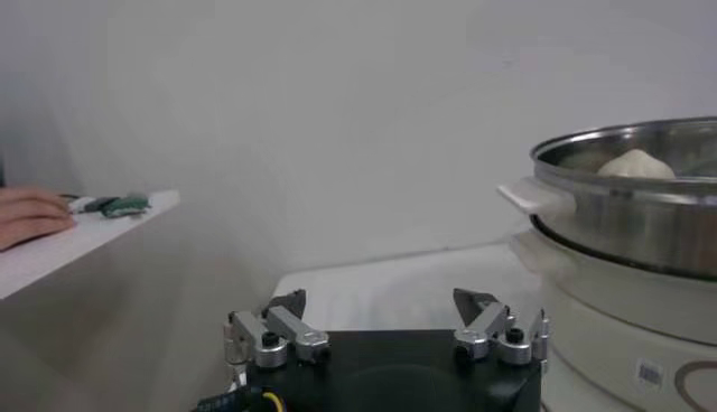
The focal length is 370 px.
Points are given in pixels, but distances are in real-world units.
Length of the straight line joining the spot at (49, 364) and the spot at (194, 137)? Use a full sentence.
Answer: From the spot at (49, 364) to the spot at (194, 137) it is 62.6 cm.
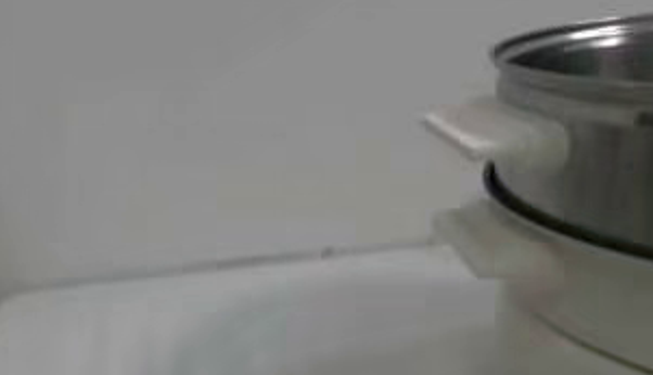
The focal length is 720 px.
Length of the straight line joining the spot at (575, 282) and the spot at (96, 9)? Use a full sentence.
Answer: From the spot at (575, 282) to the spot at (96, 9) it is 45.6 cm.
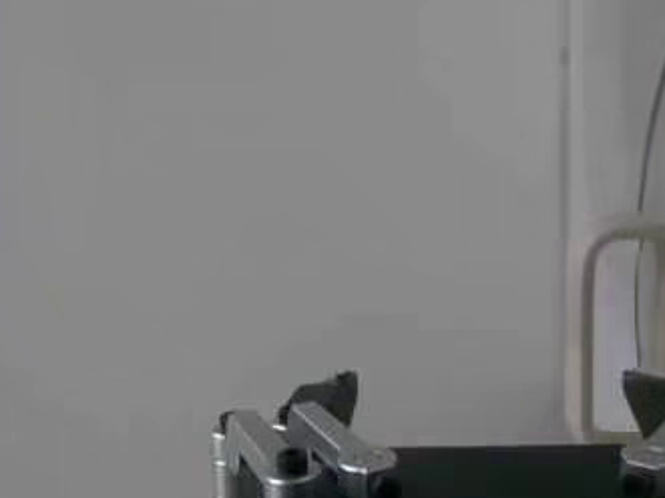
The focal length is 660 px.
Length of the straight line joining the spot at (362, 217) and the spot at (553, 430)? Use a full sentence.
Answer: From the spot at (362, 217) to the spot at (553, 430) it is 29.0 cm.
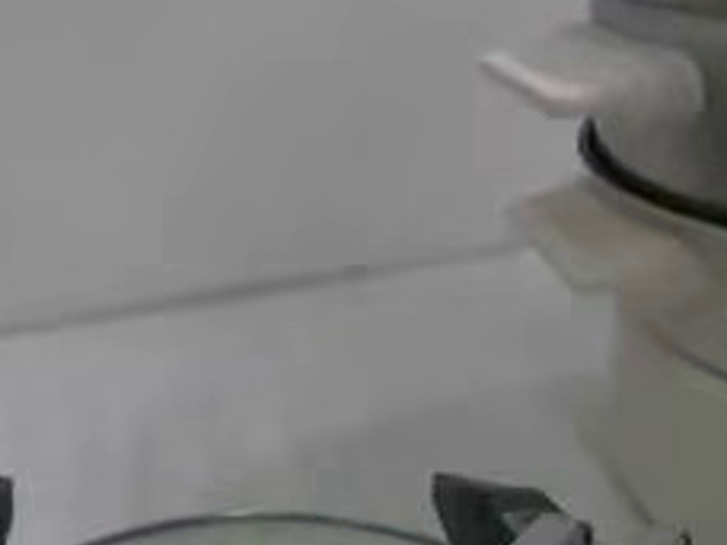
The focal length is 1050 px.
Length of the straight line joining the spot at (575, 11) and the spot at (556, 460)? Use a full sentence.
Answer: From the spot at (575, 11) to the spot at (556, 460) it is 31.5 cm.
